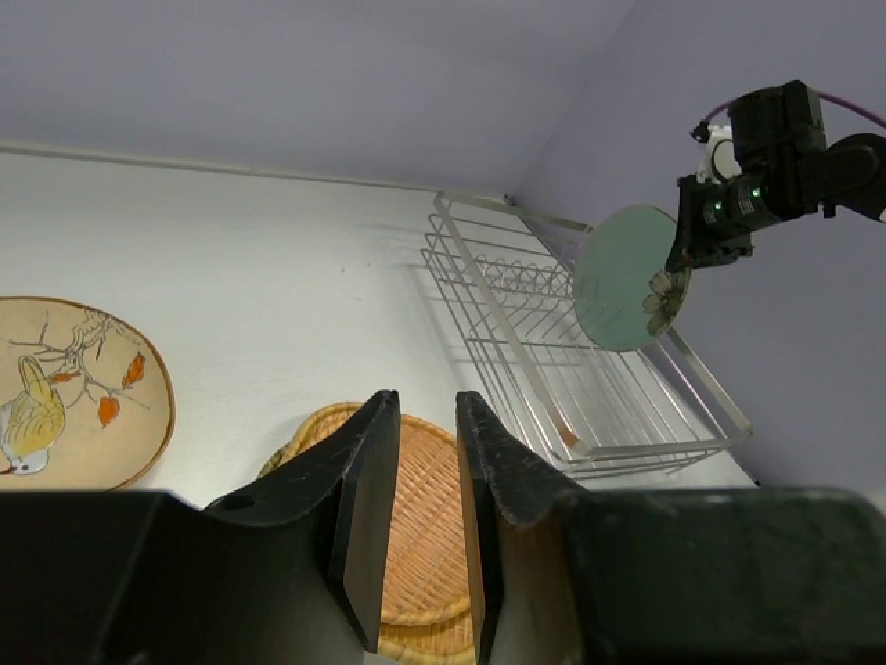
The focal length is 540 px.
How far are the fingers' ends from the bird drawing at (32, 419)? 36.7 cm
